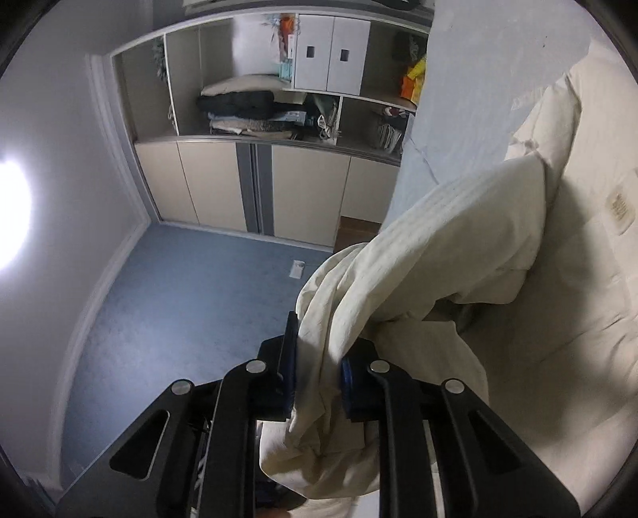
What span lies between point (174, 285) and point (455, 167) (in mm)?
2089

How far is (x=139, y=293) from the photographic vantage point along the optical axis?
173.1 centimetres

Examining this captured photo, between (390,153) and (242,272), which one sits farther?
(242,272)

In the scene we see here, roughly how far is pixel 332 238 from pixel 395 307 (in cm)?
198.3

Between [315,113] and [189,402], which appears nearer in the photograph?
[189,402]

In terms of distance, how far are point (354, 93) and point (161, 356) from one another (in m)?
2.211

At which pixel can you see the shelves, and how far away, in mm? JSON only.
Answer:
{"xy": [279, 112], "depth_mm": 1375}

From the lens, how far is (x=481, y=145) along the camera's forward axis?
0.336m

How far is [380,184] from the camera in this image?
1.561 m

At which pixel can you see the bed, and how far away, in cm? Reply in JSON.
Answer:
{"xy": [471, 80], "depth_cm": 33.6}

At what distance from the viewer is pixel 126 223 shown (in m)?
2.014

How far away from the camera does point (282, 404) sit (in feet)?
0.229

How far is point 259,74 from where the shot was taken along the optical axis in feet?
4.536

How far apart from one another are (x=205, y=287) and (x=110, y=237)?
1278 mm

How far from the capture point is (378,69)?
4.357ft

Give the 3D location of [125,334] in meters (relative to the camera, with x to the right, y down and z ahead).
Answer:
(-1.595, 0.626, 1.496)

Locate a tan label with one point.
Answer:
[618, 209]

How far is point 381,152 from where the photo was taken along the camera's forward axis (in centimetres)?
152.7

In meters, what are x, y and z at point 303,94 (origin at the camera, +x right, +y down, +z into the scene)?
(-0.088, -1.015, 1.265)
